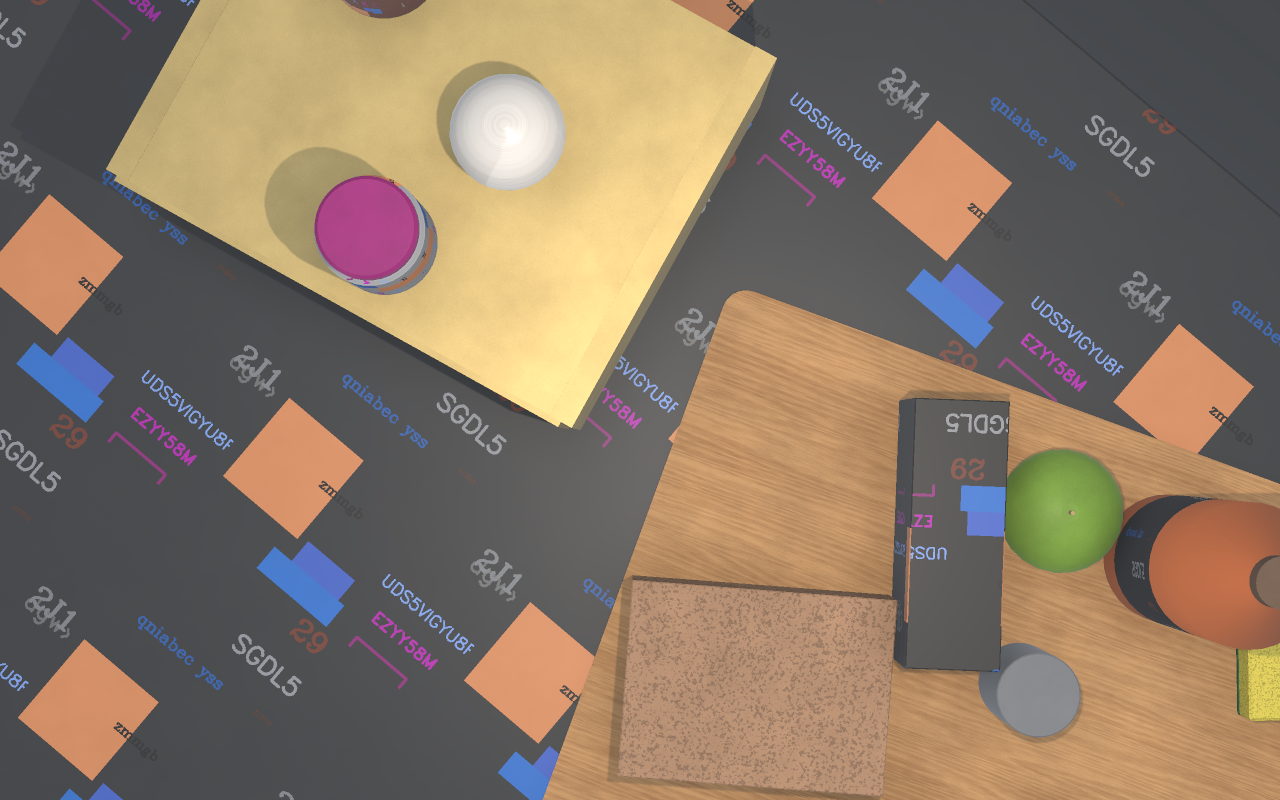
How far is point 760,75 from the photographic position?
151.9 cm

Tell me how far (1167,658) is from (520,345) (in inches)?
20.72

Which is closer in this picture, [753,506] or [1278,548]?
[1278,548]

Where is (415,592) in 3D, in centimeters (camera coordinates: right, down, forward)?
(-15.4, 13.2, 172.9)

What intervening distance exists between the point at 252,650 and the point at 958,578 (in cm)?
48.7

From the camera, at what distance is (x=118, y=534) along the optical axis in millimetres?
1730

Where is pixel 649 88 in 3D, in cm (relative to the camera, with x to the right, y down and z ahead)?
(0.6, -18.8, 151.9)

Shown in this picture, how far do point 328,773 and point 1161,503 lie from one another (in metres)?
0.593

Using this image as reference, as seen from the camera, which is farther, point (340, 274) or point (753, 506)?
point (753, 506)

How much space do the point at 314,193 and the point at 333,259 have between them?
0.126 metres

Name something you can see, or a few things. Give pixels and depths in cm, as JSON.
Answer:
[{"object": "jar", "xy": [375, 235], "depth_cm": 140.4}, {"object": "box", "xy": [757, 686], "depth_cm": 166.2}]

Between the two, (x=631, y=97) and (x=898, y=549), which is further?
(x=898, y=549)

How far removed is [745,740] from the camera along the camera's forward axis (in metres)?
1.662

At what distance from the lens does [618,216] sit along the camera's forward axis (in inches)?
59.76

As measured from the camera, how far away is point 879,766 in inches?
65.41

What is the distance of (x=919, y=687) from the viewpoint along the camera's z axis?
1726 millimetres

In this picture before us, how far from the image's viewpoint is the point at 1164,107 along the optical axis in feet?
6.718

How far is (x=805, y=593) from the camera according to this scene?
65.52 inches
